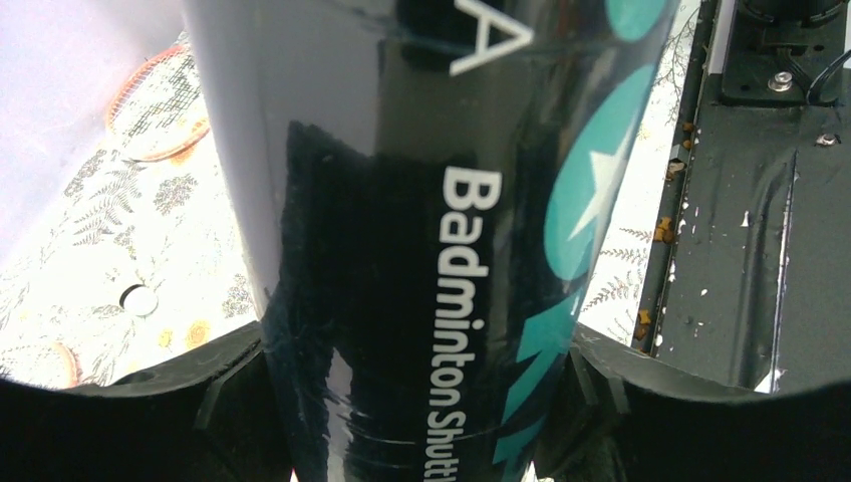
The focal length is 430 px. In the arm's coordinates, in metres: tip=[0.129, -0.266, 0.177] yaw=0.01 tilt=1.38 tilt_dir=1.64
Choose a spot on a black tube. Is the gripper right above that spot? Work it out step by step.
Black tube: pixel (423, 119)
Spot straight below the gripper: (501, 387)
Error right in the image ≈ 0.034 m, after correcting for the viewing angle (in raw pixels, the point is left of the landing spot)
Error up in the image ≈ -0.019 m, after correcting for the viewing angle (in raw pixels, the point is above the landing spot)
Image right, in the arm's axes = (cos(yaw), sin(yaw)) = (cos(0.01), sin(0.01)) = (1.000, 0.010)
Image up, in the arm's axes = (-sin(yaw), cos(yaw)) = (-0.010, 1.000)
Move = error right * image right + error up * image up = 0.034 * (1.000, 0.010) + (-0.019) * (-0.010, 1.000) = (0.034, -0.019) m
New position = tip + move = (0.129, -0.266) + (0.034, -0.019) = (0.163, -0.285) m
Distance to move = sqrt(0.034^2 + (-0.019)^2) = 0.039 m
Lined up (within 0.02 m)? 0.039 >= 0.02, so no
